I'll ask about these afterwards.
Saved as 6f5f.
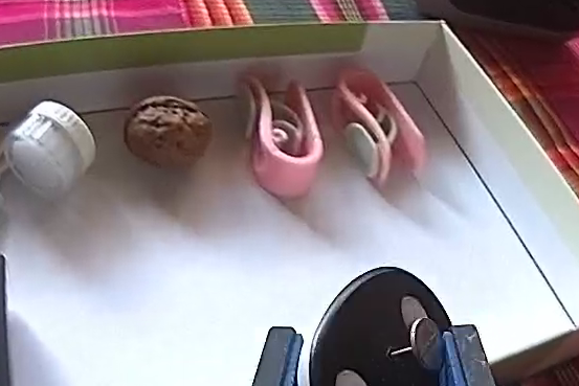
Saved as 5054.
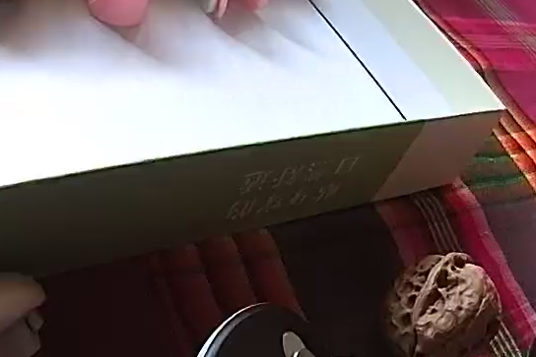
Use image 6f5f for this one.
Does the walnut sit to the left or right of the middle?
left
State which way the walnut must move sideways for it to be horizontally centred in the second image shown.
left
